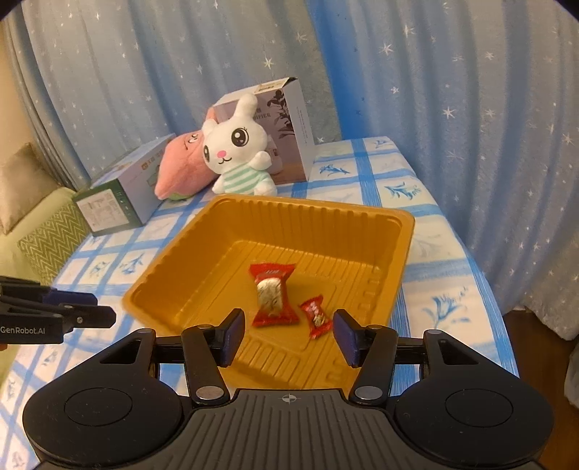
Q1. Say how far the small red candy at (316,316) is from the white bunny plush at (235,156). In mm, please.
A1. Roughly 271 millimeters in a straight line.

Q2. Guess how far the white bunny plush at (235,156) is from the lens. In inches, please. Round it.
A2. Roughly 15 inches.

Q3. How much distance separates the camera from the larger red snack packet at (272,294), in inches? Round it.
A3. Somewhere near 11 inches.

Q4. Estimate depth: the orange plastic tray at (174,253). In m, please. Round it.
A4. 0.32 meters from the camera.

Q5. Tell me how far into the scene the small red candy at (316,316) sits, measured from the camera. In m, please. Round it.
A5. I'd say 0.25 meters.

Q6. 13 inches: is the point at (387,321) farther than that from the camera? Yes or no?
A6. No.

